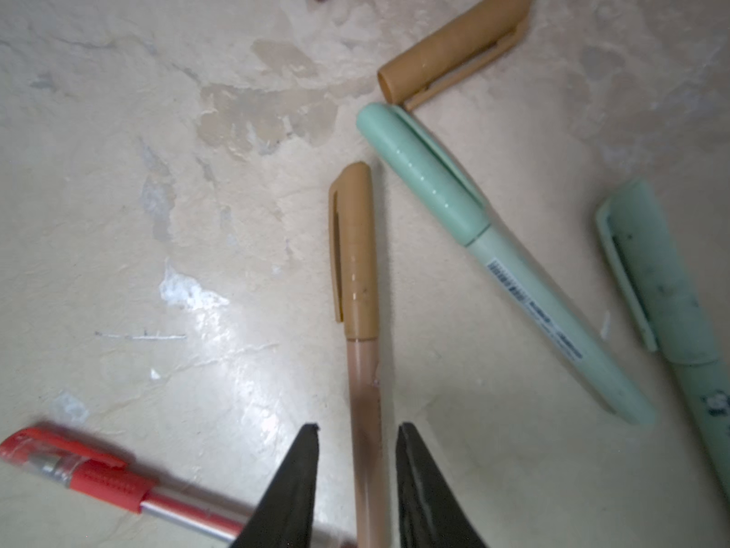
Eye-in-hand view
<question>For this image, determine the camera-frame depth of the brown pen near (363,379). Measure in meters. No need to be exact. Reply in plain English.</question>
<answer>The brown pen near (363,379) sits 0.11 m from the camera.</answer>
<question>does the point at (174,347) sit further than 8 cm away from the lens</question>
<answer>yes</answer>
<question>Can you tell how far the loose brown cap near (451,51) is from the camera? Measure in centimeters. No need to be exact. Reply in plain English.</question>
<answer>Measured from the camera, the loose brown cap near (451,51) is 11 cm away.</answer>
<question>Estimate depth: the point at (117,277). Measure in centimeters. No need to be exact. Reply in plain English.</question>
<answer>From the viewpoint of this photo, the point at (117,277) is 13 cm away.</answer>
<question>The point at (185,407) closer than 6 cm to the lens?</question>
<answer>no</answer>
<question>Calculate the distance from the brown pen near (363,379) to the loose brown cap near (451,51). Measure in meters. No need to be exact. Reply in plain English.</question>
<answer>A straight line from the brown pen near (363,379) to the loose brown cap near (451,51) would be 0.11 m long.</answer>
